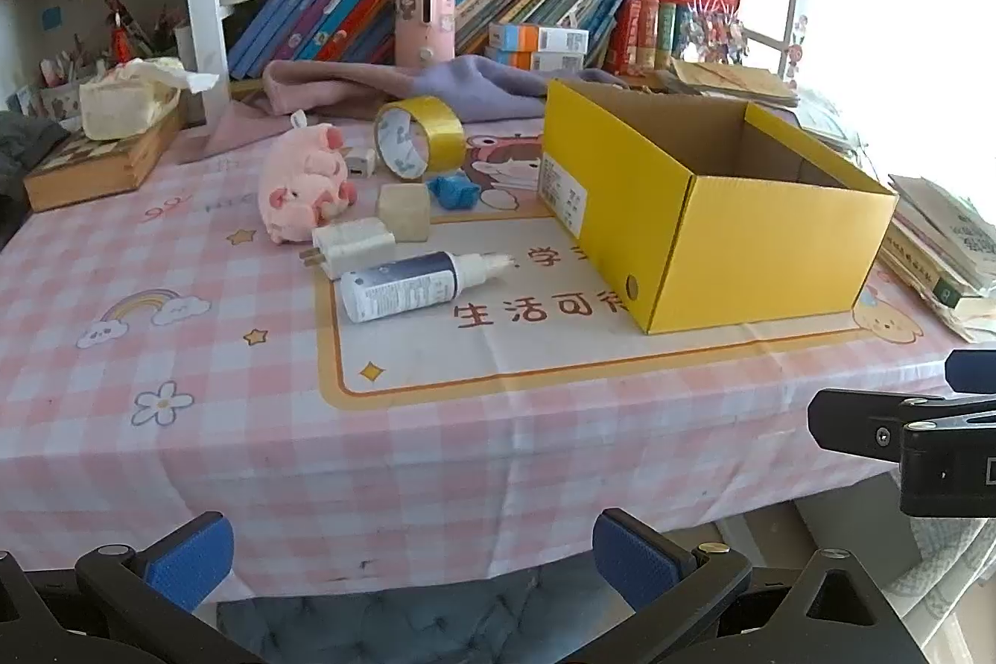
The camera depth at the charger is 39.2 centimetres.
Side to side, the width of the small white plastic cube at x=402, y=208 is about 4.2 centimetres.
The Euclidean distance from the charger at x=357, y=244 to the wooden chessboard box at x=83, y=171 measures 37.9 centimetres.
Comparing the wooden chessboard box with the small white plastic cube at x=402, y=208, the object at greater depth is the wooden chessboard box.
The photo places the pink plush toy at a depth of 41.1 centimetres.
